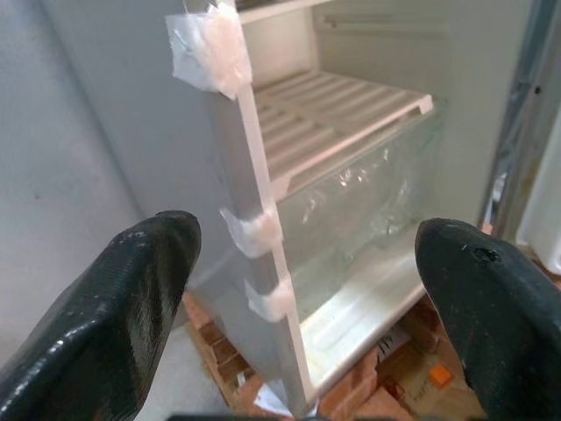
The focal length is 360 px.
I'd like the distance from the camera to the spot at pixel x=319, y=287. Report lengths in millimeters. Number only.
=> 516
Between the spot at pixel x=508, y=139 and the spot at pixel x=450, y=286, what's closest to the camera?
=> spot at pixel x=450, y=286
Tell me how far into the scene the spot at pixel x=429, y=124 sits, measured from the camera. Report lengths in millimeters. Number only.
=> 517
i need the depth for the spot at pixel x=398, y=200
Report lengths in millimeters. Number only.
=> 570
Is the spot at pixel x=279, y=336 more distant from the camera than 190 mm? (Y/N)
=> Y
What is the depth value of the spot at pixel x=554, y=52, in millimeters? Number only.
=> 410
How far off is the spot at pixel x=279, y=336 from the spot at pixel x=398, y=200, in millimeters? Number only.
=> 333
